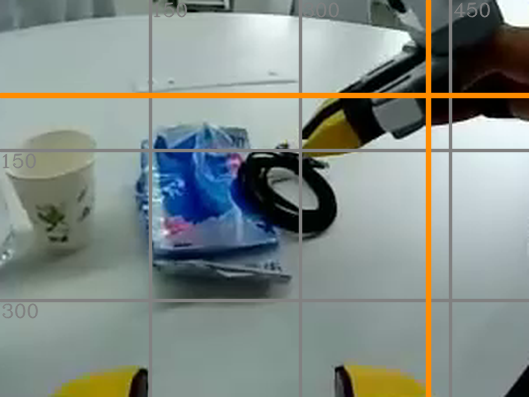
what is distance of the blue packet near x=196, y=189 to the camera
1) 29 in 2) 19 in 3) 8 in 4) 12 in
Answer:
4
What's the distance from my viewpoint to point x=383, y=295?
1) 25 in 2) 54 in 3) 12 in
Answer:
3
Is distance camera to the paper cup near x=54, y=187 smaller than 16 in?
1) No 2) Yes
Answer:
2
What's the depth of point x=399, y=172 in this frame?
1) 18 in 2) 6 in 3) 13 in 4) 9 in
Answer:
1
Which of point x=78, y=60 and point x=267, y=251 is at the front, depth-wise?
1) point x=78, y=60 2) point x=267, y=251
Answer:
2
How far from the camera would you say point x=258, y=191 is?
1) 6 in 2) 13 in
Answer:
2
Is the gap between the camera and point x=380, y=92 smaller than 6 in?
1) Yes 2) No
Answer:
2
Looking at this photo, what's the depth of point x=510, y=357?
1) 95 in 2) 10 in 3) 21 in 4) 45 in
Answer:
2
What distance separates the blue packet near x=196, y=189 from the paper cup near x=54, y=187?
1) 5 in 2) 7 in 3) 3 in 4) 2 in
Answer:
1
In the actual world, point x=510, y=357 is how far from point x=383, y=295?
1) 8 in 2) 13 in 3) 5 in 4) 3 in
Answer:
3
